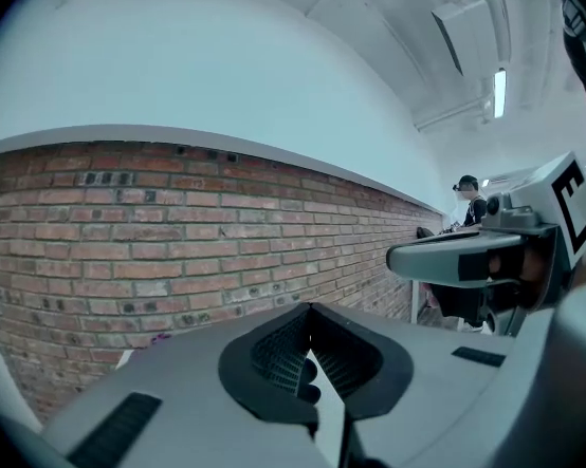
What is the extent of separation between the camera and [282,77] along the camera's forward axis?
1.766 ft

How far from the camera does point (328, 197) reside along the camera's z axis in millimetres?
833

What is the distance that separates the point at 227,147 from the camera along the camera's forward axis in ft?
1.63

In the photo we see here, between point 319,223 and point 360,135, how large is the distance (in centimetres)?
60.9

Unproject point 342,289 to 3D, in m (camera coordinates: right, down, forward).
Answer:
(0.269, 0.315, 0.840)

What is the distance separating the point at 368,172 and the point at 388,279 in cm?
86.0

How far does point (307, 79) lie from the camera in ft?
2.03

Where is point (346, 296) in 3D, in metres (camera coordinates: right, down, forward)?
(0.300, 0.361, 0.855)

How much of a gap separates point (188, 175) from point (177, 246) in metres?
0.24

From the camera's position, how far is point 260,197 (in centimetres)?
63.2

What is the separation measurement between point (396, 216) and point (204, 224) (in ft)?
4.83

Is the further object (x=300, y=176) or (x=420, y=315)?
(x=420, y=315)

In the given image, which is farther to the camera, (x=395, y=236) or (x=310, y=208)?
(x=395, y=236)

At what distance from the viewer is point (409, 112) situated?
1.84 m

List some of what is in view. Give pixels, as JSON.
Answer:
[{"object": "brick wall", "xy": [129, 234]}]

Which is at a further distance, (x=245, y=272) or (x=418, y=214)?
(x=418, y=214)

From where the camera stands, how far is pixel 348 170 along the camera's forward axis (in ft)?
2.36

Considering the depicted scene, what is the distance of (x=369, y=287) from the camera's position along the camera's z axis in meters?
0.98
